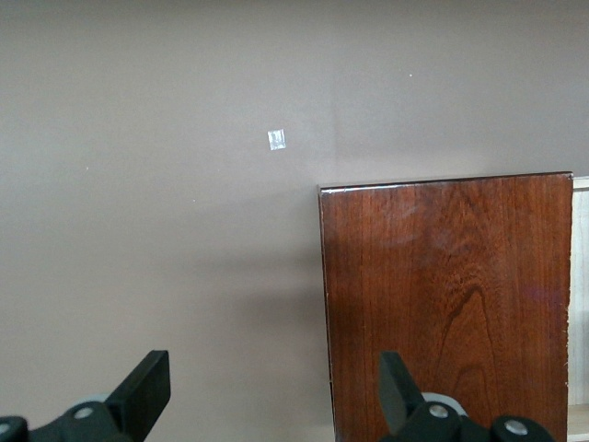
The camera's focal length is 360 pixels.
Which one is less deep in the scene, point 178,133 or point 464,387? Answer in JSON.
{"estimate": "point 464,387"}
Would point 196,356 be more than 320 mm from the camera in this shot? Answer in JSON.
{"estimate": true}
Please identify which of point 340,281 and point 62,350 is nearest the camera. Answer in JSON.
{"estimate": "point 340,281"}
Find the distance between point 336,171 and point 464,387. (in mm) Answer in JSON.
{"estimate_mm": 341}
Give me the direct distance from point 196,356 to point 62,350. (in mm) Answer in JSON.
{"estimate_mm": 236}
